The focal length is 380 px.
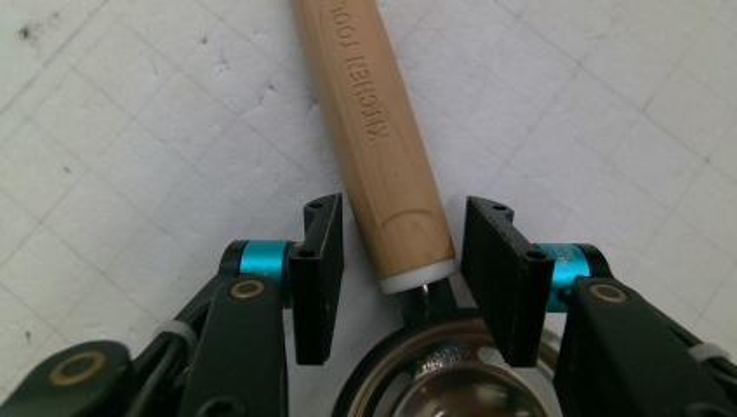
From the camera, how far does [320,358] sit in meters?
0.070

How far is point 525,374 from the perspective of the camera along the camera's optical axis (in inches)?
3.44

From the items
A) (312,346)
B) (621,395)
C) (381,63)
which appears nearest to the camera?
(621,395)

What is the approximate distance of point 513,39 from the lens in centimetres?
11.7

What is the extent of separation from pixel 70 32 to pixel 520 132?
13.9 centimetres

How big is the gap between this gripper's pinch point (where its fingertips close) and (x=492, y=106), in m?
0.048

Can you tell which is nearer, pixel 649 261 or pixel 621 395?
pixel 621 395

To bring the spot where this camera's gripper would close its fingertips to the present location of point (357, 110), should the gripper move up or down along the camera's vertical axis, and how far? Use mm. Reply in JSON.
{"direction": "up", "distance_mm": 32}

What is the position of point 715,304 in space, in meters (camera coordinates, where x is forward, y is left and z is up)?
(0.111, -0.103, -0.029)

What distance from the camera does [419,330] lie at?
3.49 inches

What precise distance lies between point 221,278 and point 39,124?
86 mm

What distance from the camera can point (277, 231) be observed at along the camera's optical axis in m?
0.109

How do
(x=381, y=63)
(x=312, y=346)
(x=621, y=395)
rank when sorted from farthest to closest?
1. (x=381, y=63)
2. (x=312, y=346)
3. (x=621, y=395)

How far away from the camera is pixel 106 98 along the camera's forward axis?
0.365 ft

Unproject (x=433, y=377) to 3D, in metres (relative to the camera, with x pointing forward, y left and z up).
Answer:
(0.087, -0.015, -0.039)

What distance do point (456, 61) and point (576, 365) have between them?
89mm

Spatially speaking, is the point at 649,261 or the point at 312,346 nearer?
the point at 312,346

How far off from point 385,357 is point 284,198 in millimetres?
52

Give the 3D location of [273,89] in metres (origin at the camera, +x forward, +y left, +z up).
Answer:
(0.113, 0.028, 0.036)

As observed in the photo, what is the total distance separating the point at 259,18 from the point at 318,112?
0.114 ft

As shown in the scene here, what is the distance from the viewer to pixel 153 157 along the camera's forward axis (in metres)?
0.110

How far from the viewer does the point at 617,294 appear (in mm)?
65

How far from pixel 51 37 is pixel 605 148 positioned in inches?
6.72

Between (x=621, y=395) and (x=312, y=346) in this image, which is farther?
(x=312, y=346)

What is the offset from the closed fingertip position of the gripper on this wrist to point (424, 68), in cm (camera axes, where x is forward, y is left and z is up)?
(0.1, -0.8, 5.0)

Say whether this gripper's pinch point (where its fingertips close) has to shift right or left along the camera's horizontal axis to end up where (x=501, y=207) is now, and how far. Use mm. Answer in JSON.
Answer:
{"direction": "right", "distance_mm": 21}

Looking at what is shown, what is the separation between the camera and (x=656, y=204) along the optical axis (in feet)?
0.371
